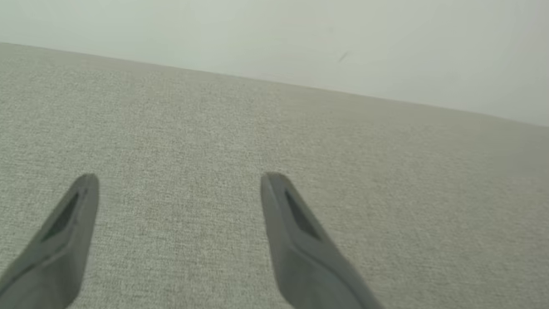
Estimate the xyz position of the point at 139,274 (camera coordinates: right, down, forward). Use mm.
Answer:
(-67, 60, 190)

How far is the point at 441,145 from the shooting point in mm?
414

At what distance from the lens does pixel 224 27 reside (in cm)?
60.1

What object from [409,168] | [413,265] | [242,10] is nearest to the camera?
[413,265]

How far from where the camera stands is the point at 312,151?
331 mm

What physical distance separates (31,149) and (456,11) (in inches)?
24.76

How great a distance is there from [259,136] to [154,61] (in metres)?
0.344

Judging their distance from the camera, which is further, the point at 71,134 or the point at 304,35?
the point at 304,35

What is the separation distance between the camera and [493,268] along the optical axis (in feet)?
0.907

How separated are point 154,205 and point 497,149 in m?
0.355

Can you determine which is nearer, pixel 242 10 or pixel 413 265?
pixel 413 265

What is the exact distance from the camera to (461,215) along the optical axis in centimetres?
31.4

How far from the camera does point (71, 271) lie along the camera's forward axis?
78mm

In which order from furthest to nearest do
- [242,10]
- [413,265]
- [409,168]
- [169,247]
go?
[242,10] > [409,168] > [413,265] > [169,247]

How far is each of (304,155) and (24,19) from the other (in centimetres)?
47.2

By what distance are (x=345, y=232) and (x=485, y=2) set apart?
0.548 meters

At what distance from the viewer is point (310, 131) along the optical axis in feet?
1.191

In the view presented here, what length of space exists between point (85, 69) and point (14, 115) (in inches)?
4.60

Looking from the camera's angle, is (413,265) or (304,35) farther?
(304,35)

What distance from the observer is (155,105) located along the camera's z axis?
1.088 ft

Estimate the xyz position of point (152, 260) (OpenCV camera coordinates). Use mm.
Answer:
(-62, 55, 198)

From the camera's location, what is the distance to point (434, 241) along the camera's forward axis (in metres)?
0.281

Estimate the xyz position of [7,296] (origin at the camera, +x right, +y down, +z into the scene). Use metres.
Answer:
(-0.047, 0.025, 0.062)
